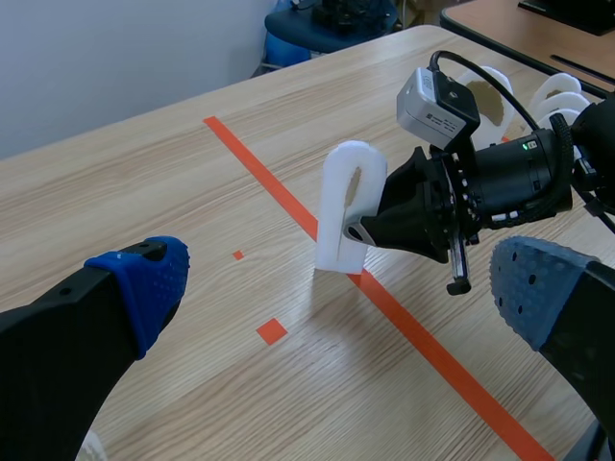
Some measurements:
Estimate depth: the surface at x=470, y=259. Give it in inches.
The camera is 14.6 inches from the surface at x=470, y=259.
How far is the surface at x=280, y=84 from where the picture was taken, in inches?
Its depth is about 21.7 inches.
Tell me the distance between the surface at x=384, y=102 and the surface at x=594, y=93. Give it in inches.
I'd say 13.1 inches.
Quick one: depth of the surface at x=594, y=93, in inches?
22.5 inches from the camera.
